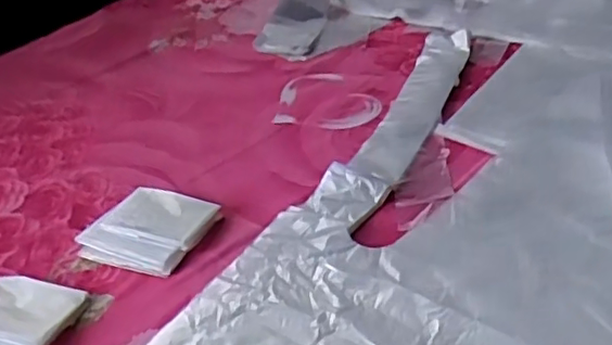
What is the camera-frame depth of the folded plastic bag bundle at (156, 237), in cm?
53.6
